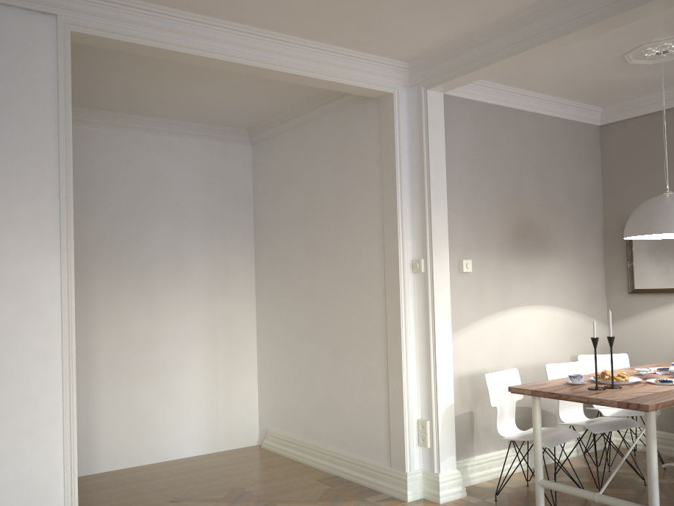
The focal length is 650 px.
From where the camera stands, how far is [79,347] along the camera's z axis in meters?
4.91

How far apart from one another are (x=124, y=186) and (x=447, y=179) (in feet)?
8.36

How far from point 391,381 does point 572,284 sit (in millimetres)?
1915

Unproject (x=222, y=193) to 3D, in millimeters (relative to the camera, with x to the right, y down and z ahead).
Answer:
(-1001, -522, 5686)

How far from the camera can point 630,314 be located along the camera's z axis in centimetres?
532

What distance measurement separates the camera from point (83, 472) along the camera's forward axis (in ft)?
15.9

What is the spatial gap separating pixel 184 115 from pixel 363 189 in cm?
172

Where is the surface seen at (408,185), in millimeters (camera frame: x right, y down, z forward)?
(466, -439, 4284)

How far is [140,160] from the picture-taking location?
5280 mm

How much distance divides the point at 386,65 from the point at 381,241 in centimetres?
113

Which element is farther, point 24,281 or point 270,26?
point 270,26

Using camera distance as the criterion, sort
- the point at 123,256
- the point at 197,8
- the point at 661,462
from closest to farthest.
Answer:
1. the point at 197,8
2. the point at 661,462
3. the point at 123,256

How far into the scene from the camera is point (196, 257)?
551 centimetres

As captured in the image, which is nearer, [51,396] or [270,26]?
[51,396]

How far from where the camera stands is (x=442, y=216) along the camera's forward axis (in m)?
4.23

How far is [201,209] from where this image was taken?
5.56m

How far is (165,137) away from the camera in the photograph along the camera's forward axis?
5.42 meters

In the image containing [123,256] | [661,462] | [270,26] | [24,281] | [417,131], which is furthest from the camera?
[123,256]

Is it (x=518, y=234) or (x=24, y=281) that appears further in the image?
(x=518, y=234)

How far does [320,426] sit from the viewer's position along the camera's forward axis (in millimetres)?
4936

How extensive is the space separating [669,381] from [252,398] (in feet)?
11.0

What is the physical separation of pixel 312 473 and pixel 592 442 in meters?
2.28

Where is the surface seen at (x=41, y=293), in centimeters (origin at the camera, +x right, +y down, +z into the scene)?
(-135, 19, 295)
